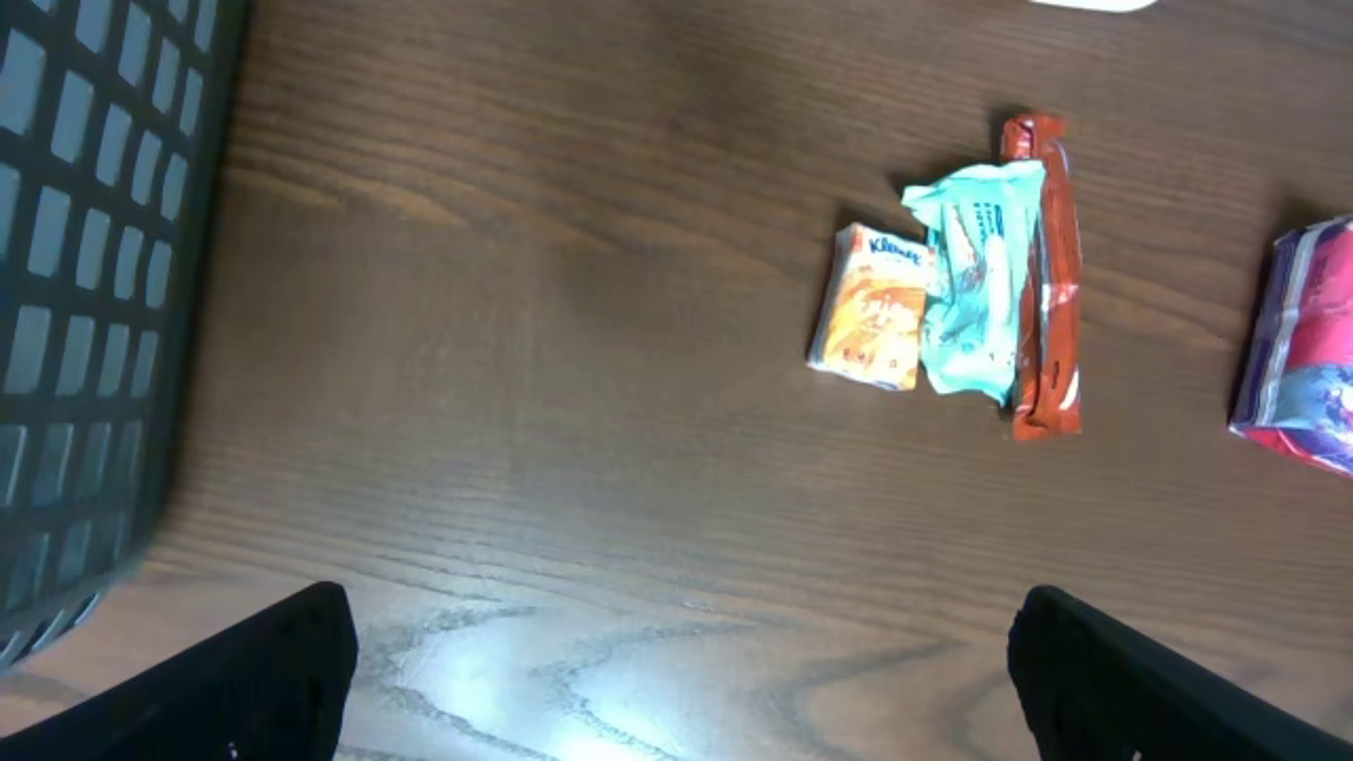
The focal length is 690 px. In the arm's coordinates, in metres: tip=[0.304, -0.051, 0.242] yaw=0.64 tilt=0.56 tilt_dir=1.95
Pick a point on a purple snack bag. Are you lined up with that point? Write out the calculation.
Purple snack bag: pixel (1294, 409)
Going straight down, the gripper lands at: (597, 491)
Offset right in the picture ≈ 0.348 m
Offset up in the picture ≈ 0.046 m
Picture right, in the arm's axes = (cos(yaw), sin(yaw)) = (cos(0.64), sin(0.64)) = (0.802, 0.597)
Picture up, in the arm's axes = (-sin(yaw), cos(yaw)) = (-0.597, 0.802)
Move = offset right · picture right + offset up · picture up = 0.348 · (0.802, 0.597) + 0.046 · (-0.597, 0.802) = (0.252, 0.245) m
New position = tip + move = (0.304, -0.051) + (0.252, 0.245) = (0.556, 0.194) m
Length of the move = √(0.252² + 0.245²) = 0.351 m
Lined up (within 0.02 m)? 0.351 ≥ 0.02, so no
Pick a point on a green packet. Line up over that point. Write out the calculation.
Green packet: pixel (975, 210)
Going straight down, the gripper lands at: (597, 491)
Offset right in the picture ≈ 0.178 m
Offset up in the picture ≈ 0.140 m
Picture right, in the arm's axes = (cos(yaw), sin(yaw)) = (cos(0.64), sin(0.64)) = (0.802, 0.597)
Picture up, in the arm's axes = (-sin(yaw), cos(yaw)) = (-0.597, 0.802)
Move = offset right · picture right + offset up · picture up = 0.178 · (0.802, 0.597) + 0.140 · (-0.597, 0.802) = (0.059, 0.219) m
New position = tip + move = (0.304, -0.051) + (0.059, 0.219) = (0.363, 0.168) m
Length of the move = √(0.059² + 0.219²) = 0.227 m
Lined up before the move (within 0.02 m)? 0.227 ≥ 0.02, so no
